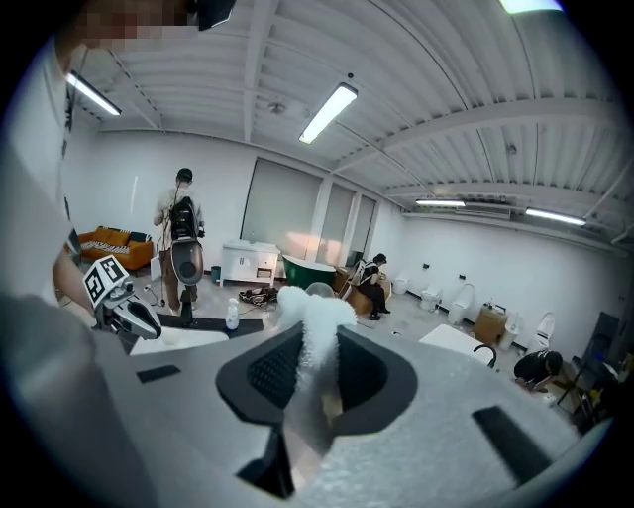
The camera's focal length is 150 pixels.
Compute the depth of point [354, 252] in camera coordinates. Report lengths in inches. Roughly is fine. I'd say 219 inches.
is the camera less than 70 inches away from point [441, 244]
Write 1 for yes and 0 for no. 0
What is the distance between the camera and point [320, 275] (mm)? I'd say 3945 millimetres.
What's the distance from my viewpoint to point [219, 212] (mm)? Roughly 3632 millimetres from the viewpoint.
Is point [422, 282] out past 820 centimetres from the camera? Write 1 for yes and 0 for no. 0
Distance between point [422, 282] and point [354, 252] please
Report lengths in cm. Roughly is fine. 272 centimetres or so.
